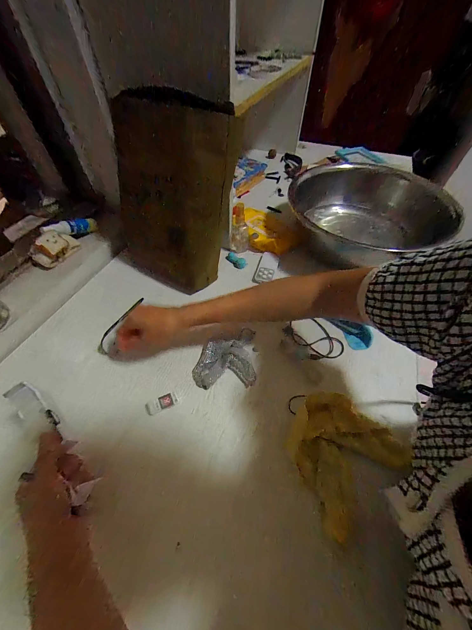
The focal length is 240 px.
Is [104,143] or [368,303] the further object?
[104,143]

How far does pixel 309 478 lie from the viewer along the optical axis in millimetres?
332

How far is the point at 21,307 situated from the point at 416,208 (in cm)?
92.1

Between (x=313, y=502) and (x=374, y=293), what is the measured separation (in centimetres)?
27.8

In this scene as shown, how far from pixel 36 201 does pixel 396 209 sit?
950 mm

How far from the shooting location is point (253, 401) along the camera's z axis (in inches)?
15.63

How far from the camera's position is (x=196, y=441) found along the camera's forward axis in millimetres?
368

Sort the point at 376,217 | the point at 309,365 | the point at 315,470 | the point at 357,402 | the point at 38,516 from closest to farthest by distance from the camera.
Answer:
the point at 38,516 < the point at 315,470 < the point at 357,402 < the point at 309,365 < the point at 376,217

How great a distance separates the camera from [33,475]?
26.6 cm

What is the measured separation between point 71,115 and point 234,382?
0.63m

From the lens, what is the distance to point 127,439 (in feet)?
1.14

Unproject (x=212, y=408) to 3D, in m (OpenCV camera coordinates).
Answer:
(-0.038, 0.152, 0.391)

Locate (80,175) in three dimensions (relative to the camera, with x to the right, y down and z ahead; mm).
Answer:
(-390, -348, 605)

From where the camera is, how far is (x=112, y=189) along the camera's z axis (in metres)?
0.62

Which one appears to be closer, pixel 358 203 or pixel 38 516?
pixel 38 516

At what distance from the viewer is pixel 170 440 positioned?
1.193 ft

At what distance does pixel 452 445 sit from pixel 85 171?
0.82m

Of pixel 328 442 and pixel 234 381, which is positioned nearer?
pixel 328 442

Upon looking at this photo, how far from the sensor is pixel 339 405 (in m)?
0.39

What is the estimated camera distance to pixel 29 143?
544 millimetres

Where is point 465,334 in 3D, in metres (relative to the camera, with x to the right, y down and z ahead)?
(0.174, 0.015, 0.183)

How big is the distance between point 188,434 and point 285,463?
14.9 cm

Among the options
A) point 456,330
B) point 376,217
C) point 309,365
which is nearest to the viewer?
point 456,330
